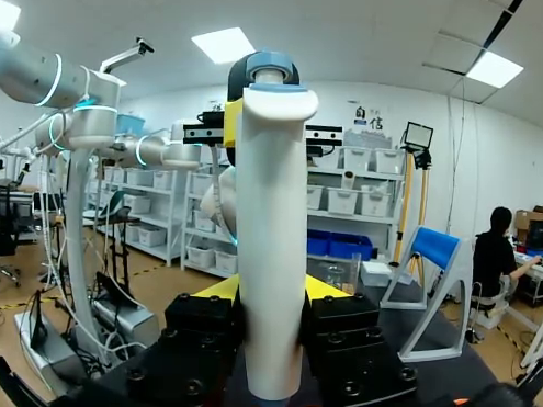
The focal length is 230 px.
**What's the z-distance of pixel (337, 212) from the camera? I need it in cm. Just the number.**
209.7

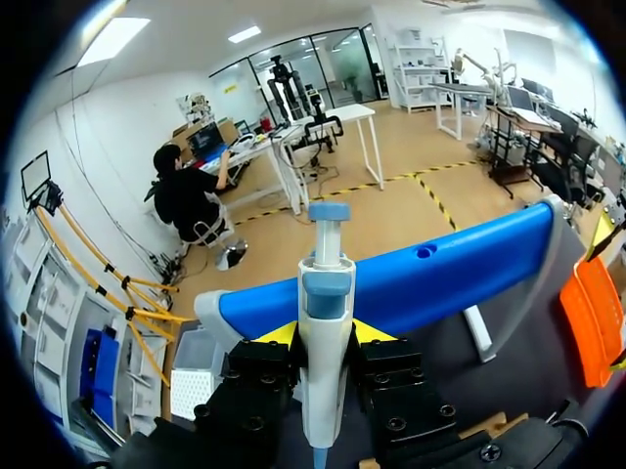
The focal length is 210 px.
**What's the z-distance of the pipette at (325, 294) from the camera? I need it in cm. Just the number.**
8.3

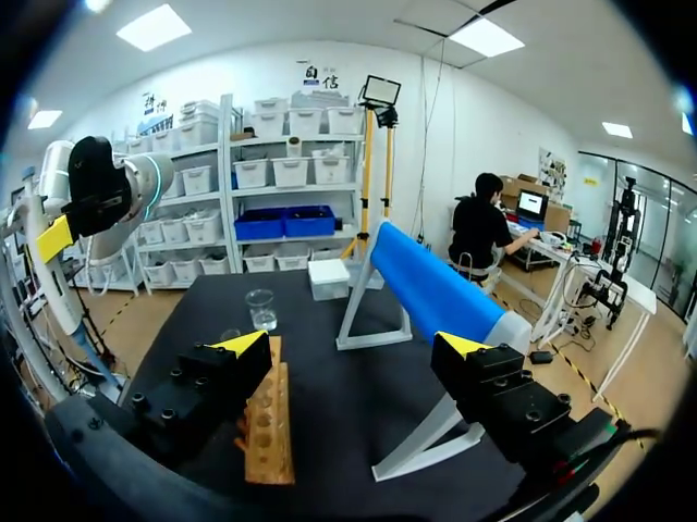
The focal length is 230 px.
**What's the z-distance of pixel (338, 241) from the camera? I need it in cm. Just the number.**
235.3

